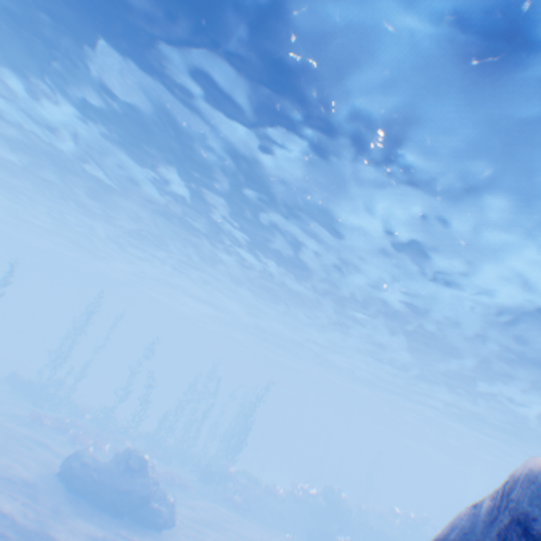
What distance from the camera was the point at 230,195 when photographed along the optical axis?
21.3 metres

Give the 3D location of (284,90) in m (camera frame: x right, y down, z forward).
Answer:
(0.41, -4.57, 12.66)

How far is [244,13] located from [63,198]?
98.5 ft

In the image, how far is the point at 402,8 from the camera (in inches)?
340

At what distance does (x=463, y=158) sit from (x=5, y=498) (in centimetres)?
1747

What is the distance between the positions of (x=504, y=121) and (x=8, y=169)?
35723mm

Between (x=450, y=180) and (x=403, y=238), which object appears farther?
(x=403, y=238)

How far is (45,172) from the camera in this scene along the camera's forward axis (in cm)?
3292

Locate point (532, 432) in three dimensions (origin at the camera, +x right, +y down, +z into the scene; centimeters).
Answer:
(1888, 1151, 3596)

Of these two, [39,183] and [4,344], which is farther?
[4,344]

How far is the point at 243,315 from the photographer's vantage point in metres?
47.9

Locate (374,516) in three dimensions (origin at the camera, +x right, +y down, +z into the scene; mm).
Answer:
(8714, 19739, 42636)

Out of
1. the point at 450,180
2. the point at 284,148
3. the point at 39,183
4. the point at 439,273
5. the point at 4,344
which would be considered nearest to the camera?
the point at 450,180

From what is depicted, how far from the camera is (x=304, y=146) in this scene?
1475cm

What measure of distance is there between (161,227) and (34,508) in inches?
671

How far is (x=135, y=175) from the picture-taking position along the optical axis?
2492cm

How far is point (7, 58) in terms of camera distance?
63.6ft

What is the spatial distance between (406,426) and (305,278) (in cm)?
4936

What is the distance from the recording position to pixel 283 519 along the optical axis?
35.6 metres

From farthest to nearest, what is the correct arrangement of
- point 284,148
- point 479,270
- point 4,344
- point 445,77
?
point 4,344, point 479,270, point 284,148, point 445,77

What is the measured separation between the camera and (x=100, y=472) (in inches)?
879

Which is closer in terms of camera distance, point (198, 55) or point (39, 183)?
point (198, 55)

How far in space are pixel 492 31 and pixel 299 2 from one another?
12.4 ft
